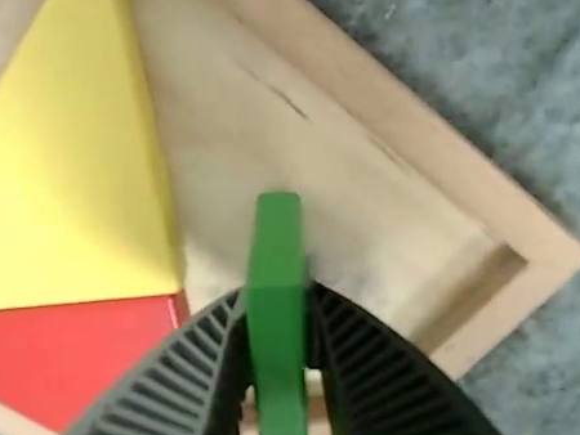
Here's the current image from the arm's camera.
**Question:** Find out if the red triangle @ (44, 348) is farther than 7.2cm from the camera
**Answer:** yes

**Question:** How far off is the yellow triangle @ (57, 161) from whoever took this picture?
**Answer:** It's roughly 10.8cm from the lens.

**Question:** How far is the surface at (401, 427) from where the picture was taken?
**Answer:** Close to 8.5cm.

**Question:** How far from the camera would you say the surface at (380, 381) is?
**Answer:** Estimated at 9.3cm.

